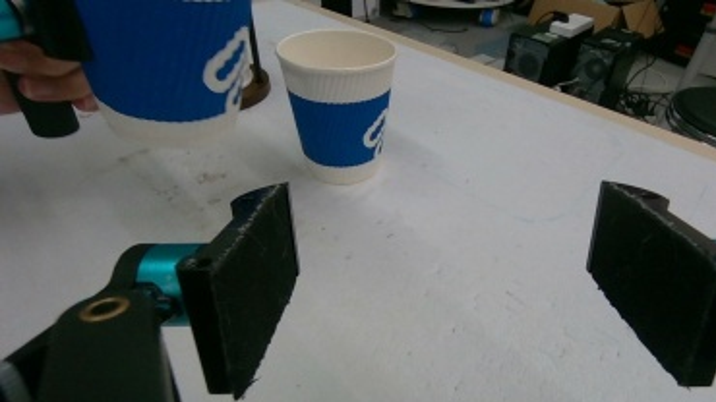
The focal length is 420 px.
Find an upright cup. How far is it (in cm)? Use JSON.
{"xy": [337, 103], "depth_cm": 26.5}
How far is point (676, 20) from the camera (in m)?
2.267
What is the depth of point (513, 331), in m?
0.225
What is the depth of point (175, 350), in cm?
20.7
